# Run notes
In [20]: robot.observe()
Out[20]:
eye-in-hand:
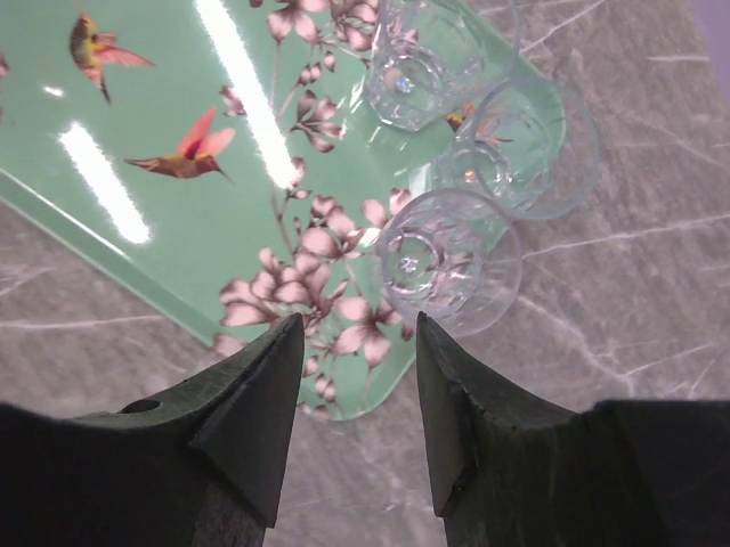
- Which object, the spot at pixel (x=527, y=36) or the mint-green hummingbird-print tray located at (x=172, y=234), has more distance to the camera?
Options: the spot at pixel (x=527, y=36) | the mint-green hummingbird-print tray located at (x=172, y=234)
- the spot at pixel (x=527, y=36)
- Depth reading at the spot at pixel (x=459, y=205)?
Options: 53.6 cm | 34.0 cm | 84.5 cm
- 34.0 cm
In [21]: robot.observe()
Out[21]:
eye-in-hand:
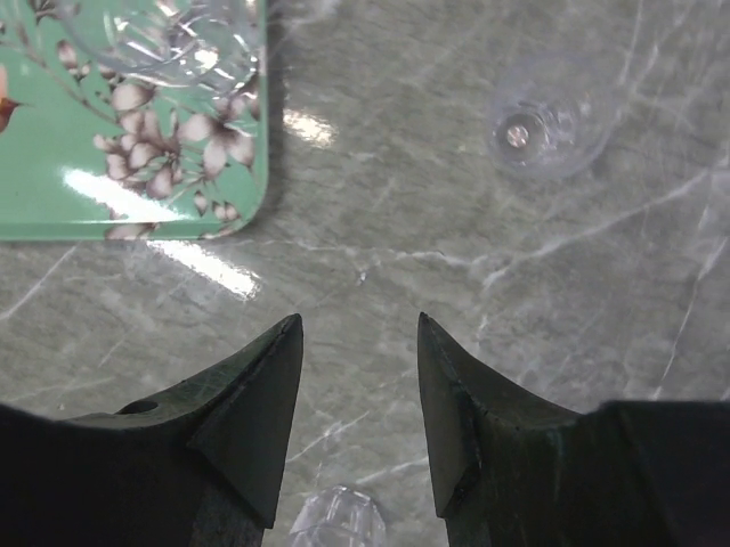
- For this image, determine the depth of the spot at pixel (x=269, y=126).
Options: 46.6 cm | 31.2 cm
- 31.2 cm
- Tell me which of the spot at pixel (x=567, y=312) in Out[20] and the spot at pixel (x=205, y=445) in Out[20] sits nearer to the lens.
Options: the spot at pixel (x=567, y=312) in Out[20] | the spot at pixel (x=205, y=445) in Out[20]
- the spot at pixel (x=205, y=445) in Out[20]
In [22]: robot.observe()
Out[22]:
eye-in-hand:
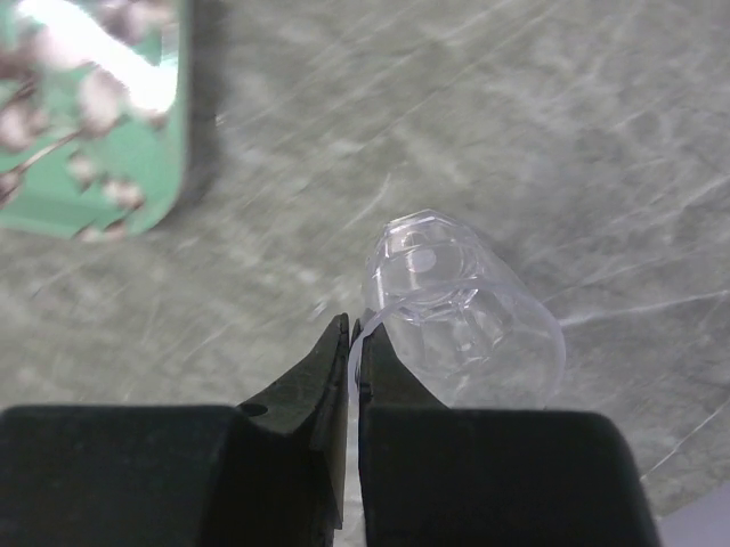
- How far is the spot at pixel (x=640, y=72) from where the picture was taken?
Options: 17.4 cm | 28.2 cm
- 17.4 cm
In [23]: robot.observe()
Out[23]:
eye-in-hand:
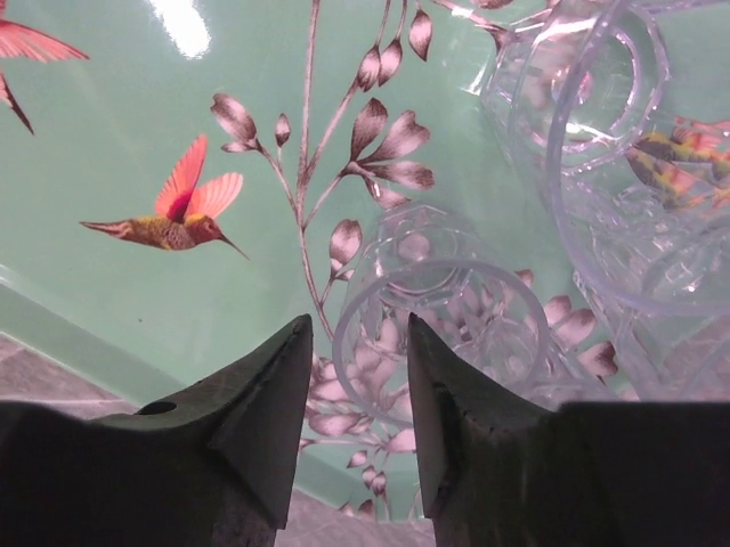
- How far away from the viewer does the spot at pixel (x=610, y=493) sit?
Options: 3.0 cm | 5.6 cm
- 3.0 cm
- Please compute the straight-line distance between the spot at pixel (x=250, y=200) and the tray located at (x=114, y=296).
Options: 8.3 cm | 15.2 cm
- 8.3 cm
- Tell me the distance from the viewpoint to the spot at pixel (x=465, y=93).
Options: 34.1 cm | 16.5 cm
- 16.5 cm
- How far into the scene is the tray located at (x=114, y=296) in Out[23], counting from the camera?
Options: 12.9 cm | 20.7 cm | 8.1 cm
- 20.7 cm
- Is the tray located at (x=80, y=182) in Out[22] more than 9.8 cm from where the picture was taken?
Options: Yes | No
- Yes
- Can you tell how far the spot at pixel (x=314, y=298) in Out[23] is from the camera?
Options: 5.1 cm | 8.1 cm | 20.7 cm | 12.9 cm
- 20.7 cm
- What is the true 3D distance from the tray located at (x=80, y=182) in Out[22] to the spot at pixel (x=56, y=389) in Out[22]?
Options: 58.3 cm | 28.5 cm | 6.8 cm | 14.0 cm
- 14.0 cm
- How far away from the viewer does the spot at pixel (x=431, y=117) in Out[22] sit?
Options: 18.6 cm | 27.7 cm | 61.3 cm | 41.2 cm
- 18.6 cm
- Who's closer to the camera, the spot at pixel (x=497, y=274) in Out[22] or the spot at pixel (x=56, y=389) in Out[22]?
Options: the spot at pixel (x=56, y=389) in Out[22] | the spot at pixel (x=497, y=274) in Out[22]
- the spot at pixel (x=497, y=274) in Out[22]
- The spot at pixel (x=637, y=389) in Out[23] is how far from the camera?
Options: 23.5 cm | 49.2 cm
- 23.5 cm
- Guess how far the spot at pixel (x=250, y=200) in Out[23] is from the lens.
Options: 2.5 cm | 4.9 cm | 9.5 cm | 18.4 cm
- 18.4 cm
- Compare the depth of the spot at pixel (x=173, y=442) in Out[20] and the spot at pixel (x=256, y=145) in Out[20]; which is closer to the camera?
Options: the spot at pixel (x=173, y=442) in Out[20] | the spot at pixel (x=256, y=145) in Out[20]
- the spot at pixel (x=173, y=442) in Out[20]
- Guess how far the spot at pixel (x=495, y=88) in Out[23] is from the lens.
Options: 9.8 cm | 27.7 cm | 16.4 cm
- 16.4 cm
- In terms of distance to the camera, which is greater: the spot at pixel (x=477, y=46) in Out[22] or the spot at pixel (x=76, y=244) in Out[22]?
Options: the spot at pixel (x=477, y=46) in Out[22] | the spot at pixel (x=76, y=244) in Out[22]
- the spot at pixel (x=76, y=244) in Out[22]
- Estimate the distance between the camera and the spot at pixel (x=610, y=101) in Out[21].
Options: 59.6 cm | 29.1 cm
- 29.1 cm
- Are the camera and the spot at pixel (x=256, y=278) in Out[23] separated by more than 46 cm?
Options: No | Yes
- No
